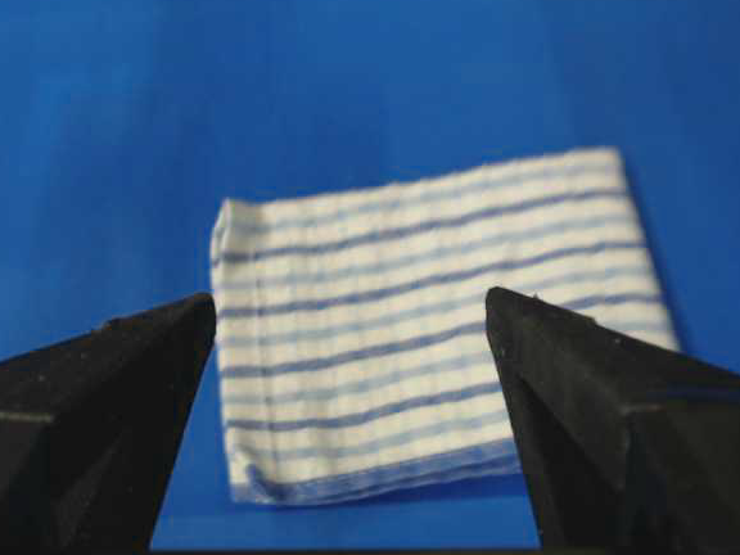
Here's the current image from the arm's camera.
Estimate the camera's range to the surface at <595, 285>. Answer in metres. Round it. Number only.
0.33
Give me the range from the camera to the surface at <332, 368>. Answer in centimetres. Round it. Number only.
33
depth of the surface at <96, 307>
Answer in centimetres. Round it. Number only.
36
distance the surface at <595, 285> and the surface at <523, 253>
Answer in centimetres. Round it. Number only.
3
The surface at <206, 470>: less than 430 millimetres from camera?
yes
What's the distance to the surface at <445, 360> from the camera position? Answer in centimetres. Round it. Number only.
33
